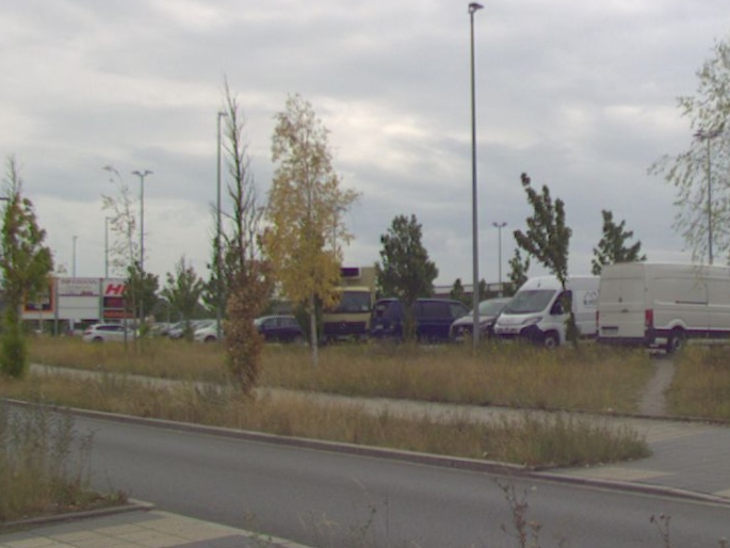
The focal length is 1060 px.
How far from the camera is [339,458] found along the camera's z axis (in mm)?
12881

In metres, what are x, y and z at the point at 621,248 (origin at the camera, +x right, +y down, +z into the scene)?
(11.48, -1.09, 46.55)

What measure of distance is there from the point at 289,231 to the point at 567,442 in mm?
16829

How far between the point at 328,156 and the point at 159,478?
18.7 metres

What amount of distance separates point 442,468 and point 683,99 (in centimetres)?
1032

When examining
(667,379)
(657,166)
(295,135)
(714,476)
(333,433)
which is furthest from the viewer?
(295,135)

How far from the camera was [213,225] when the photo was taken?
1808cm

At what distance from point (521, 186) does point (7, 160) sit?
41.1ft

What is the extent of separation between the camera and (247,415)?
52.7 ft

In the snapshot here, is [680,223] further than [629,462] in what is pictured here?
Yes

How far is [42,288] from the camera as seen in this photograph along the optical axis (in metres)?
27.1

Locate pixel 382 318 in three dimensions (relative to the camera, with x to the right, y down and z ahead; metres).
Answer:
(0.72, 1.57, 39.15)

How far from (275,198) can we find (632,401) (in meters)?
12.5

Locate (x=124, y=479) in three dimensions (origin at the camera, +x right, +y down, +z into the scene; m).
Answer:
(-2.30, 1.94, 10.72)

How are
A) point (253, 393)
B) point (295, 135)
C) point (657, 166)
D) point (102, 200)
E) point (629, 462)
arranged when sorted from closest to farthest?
point (629, 462), point (253, 393), point (657, 166), point (295, 135), point (102, 200)

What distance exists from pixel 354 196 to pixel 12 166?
8.41m

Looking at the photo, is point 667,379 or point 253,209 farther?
point 667,379

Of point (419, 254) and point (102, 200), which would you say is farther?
point (102, 200)

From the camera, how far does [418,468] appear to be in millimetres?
11925

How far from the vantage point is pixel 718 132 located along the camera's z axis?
19251 mm

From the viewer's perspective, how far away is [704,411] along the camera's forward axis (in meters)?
16.4

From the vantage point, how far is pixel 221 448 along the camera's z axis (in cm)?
1404

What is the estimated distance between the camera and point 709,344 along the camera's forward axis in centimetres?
2872
